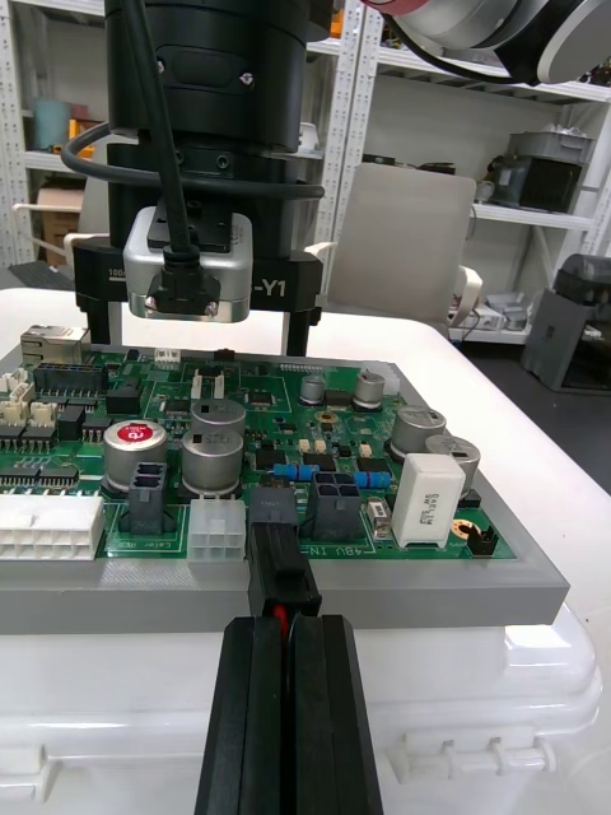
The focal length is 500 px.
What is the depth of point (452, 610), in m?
0.12
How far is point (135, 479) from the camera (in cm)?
12.8
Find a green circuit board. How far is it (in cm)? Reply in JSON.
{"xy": [283, 417], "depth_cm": 19.8}
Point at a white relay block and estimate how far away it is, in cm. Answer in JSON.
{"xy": [427, 499], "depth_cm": 12.8}
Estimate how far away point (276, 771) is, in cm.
7.2
